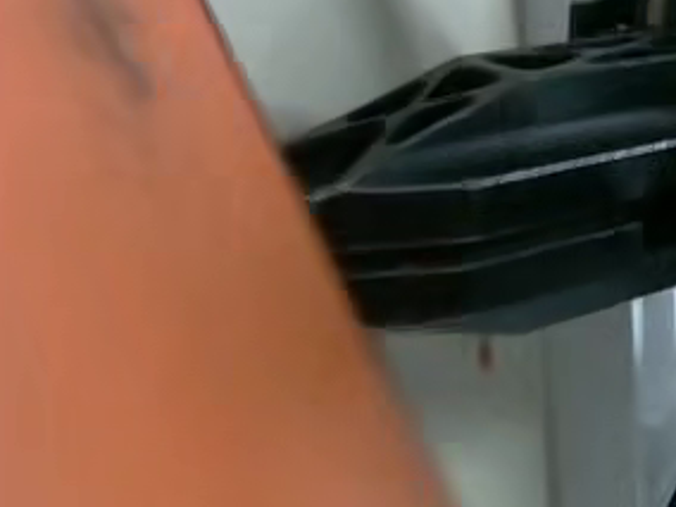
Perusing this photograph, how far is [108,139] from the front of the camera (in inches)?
3.41

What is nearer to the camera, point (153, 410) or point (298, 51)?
point (153, 410)

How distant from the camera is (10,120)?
0.260 ft

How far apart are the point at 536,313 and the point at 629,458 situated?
0.102 m

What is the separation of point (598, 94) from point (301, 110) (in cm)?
4.1

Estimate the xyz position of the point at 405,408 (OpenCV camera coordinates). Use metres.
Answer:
(0.010, 0.023, 0.138)

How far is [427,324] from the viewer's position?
0.348 ft

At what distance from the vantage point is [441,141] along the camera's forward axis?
0.098 metres

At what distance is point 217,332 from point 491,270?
0.029m

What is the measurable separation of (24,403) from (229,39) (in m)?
0.054

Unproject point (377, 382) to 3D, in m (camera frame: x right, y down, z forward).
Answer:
(0.005, 0.018, 0.128)

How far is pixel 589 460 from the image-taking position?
0.635ft

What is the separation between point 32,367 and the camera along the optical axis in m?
0.077

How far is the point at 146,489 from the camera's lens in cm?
8.5

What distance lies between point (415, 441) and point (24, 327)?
0.251 ft

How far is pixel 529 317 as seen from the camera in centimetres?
10.6

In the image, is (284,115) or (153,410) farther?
(284,115)

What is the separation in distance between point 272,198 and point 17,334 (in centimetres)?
3.6

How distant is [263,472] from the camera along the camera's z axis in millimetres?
100

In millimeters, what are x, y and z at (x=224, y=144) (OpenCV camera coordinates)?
(-11, -11, 101)
